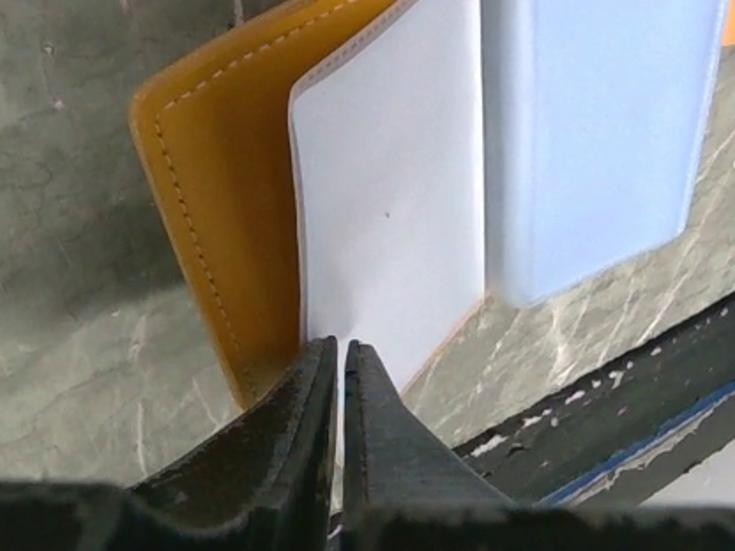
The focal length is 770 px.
**Question:** Which is the far one, the spot at pixel (x=437, y=477) or the spot at pixel (x=596, y=211)?
**Answer:** The spot at pixel (x=596, y=211)

**Question:** Can you see whether the spot at pixel (x=414, y=98) or the spot at pixel (x=582, y=101) is farther from the camera?
**Answer:** The spot at pixel (x=582, y=101)

**Question:** What's the range from the camera to the spot at pixel (x=156, y=182), in mm?
**Answer:** 111 mm

**Question:** The spot at pixel (x=16, y=50): less than 300 mm from camera? (Y/N)
**Answer:** Y

**Question:** Where along the depth axis is the spot at pixel (x=230, y=105), counting from the camera, in mm?
**Answer:** 114 mm

**Question:** Measure the spot at pixel (x=156, y=182) to the spot at pixel (x=596, y=211), straight line. In mm, please.
**Answer:** 114 mm

